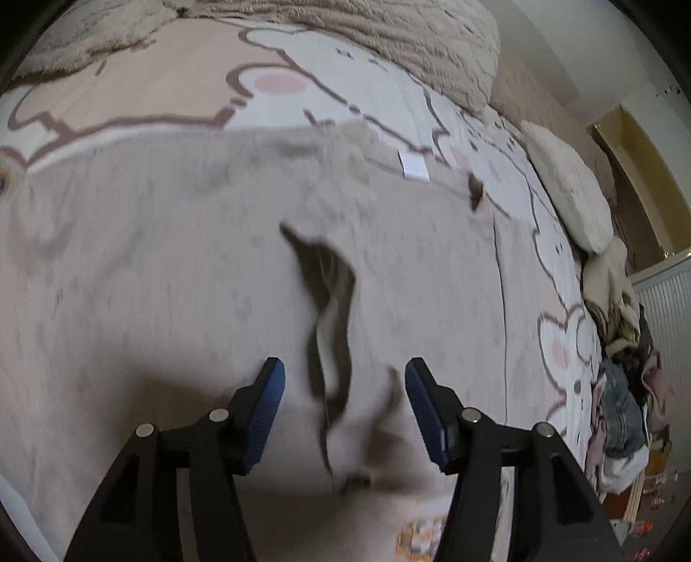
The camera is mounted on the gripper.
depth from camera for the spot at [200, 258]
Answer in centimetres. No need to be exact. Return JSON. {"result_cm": 12}
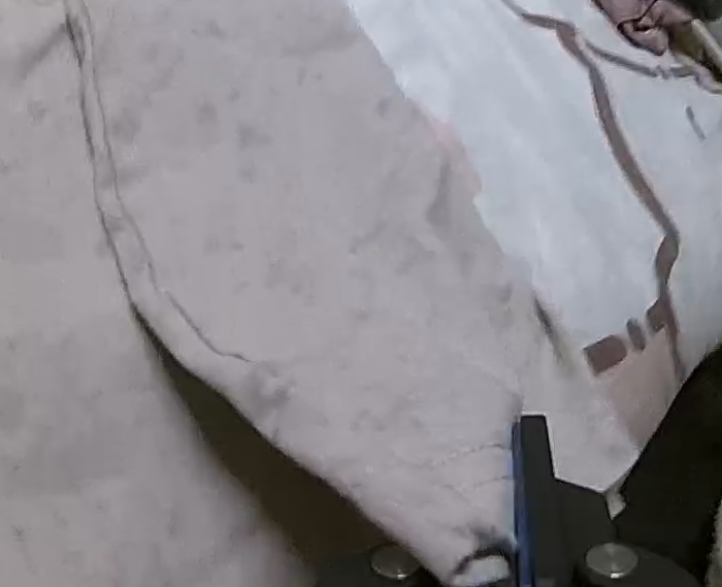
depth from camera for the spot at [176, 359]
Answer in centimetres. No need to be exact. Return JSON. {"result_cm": 16}
